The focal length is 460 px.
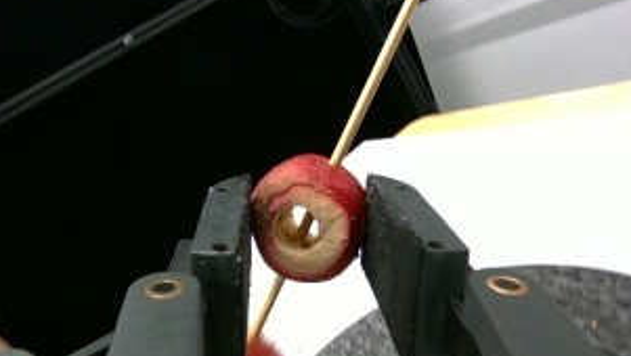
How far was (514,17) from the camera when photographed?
1.570 m

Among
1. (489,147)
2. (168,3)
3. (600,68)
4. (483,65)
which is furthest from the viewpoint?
(483,65)

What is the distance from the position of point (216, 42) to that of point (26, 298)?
907 mm

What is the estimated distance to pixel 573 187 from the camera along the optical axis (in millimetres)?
320

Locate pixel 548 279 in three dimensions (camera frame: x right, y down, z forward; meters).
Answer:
(0.110, 0.049, 0.228)

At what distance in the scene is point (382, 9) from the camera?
156.5 centimetres

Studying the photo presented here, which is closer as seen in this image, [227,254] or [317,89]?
[227,254]

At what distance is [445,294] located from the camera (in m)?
0.077

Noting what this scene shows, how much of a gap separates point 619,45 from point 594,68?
0.093m

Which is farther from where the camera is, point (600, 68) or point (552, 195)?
point (600, 68)

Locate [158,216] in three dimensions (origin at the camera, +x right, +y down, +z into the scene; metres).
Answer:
(-0.464, 0.114, 1.302)

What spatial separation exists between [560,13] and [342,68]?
0.683 m

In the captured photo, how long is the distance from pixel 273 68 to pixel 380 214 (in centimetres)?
146.8

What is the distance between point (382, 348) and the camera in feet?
0.814

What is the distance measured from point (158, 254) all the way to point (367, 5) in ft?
3.439

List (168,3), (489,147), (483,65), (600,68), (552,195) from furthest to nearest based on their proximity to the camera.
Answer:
(483,65), (600,68), (168,3), (489,147), (552,195)

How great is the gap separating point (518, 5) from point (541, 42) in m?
0.143

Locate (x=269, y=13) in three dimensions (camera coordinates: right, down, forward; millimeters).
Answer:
(-155, -540, 1495)

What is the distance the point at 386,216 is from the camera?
0.091 m

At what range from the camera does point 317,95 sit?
159.6 centimetres

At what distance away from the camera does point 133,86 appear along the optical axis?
1262 millimetres

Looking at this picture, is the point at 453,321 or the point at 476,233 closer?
the point at 453,321

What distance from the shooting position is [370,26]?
156.5cm
